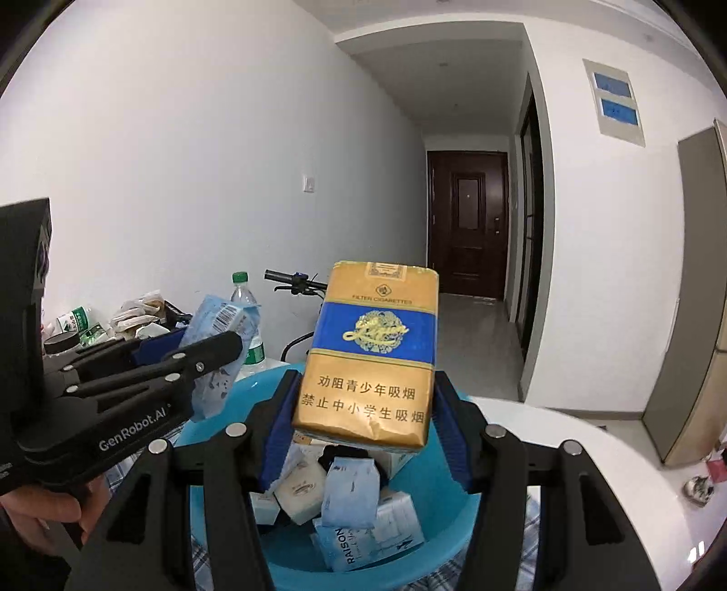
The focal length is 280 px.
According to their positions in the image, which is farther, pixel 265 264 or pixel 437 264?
pixel 437 264

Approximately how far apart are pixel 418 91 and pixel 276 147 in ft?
6.30

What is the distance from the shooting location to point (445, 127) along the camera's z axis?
296.4 centimetres

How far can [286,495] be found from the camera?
20.2cm

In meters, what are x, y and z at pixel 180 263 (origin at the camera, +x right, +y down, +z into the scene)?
(-0.570, -0.127, 0.736)

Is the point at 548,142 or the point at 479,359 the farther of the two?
the point at 479,359

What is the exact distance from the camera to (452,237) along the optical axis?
3.78 metres

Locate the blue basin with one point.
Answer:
(450,514)

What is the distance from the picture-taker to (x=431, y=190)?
144.01 inches

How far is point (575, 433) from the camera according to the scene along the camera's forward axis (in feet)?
1.05

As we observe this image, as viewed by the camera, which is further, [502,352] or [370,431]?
[502,352]

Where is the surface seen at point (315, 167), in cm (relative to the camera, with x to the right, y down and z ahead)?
(-24.2, -70.5, 131.6)

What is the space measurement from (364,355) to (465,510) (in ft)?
0.56

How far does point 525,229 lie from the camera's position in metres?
2.73

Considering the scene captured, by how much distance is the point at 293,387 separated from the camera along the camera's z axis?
10.3 centimetres

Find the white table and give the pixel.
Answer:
(622, 471)

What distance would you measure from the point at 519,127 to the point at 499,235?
5.343 ft

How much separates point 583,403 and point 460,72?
257.9 cm

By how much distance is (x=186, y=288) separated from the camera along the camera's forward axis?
76.3cm

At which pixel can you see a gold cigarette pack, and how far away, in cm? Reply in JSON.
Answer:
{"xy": [370, 355], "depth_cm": 10.6}
